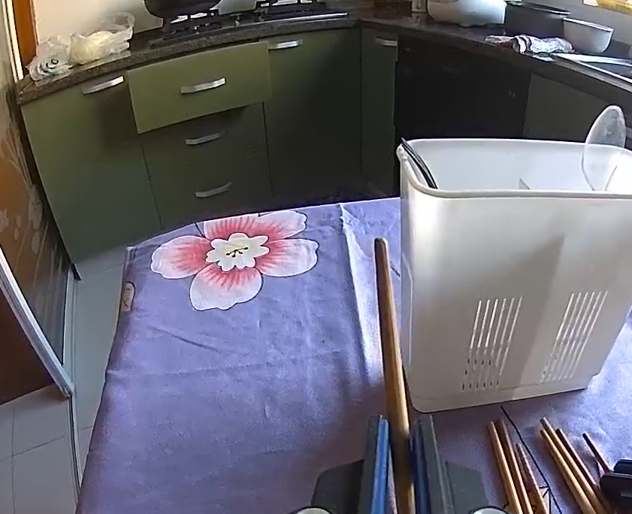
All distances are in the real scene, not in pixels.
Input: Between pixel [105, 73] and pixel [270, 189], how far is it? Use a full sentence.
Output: The actual distance between pixel [270, 189] and pixel [105, 73] is close to 2.7 feet.
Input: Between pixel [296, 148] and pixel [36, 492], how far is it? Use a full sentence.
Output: The actual distance between pixel [36, 492] and pixel [296, 148] is close to 4.8 feet.
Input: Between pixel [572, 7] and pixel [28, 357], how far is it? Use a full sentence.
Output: The actual distance between pixel [28, 357] and pixel [572, 7] is close to 6.8 feet.
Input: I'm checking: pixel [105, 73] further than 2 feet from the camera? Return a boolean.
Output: true
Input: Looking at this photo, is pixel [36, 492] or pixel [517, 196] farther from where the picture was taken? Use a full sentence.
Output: Depth comparison of pixel [36, 492] and pixel [517, 196]: the farther is pixel [36, 492].
